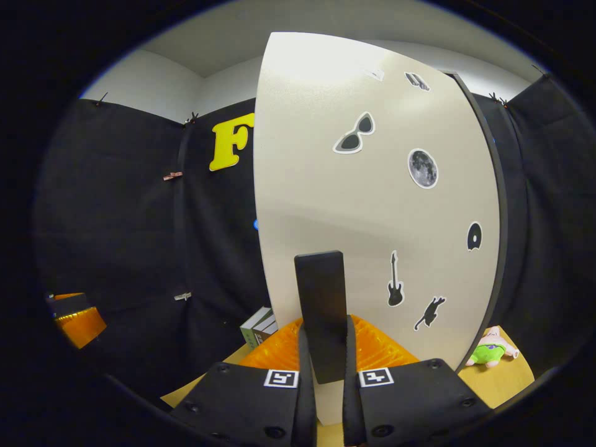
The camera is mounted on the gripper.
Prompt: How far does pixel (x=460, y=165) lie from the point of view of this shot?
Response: about 15.1cm

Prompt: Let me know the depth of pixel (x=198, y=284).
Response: about 64.3cm

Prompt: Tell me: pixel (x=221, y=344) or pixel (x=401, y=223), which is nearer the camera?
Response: pixel (x=401, y=223)

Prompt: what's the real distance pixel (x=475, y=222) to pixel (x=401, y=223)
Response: about 10.7cm

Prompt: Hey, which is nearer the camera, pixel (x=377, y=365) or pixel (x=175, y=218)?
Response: pixel (x=377, y=365)

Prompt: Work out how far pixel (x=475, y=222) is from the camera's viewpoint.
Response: about 15.5cm

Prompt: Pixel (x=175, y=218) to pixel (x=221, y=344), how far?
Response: about 55.2cm

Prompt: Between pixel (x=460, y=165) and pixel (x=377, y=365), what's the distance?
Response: about 22.0cm

